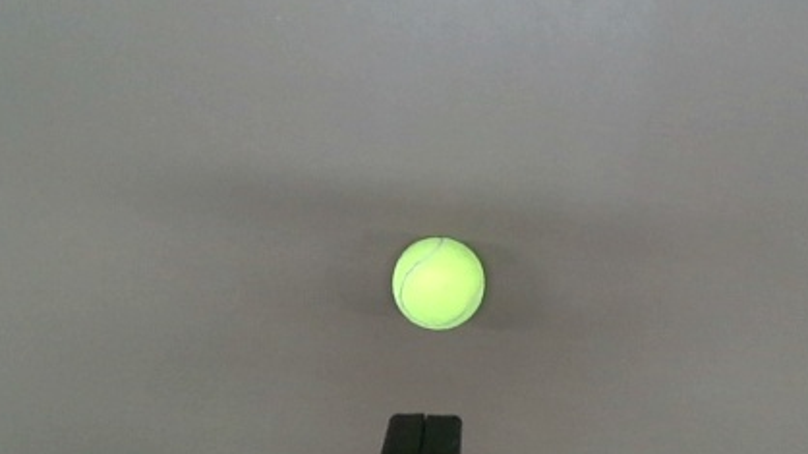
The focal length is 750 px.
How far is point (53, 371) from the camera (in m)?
0.552
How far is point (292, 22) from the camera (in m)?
0.509
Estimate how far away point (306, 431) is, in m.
0.566
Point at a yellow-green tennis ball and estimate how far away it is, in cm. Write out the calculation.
Pixel: (439, 277)
Edge pixels: (393, 283), (484, 283)
Apparent size = 484 - 393 = 91 px
Actual size ≈ 6.4 cm
Distance = focal length * actual size / apparent size = 750 * 6.4 / 91 = 52.7 cm
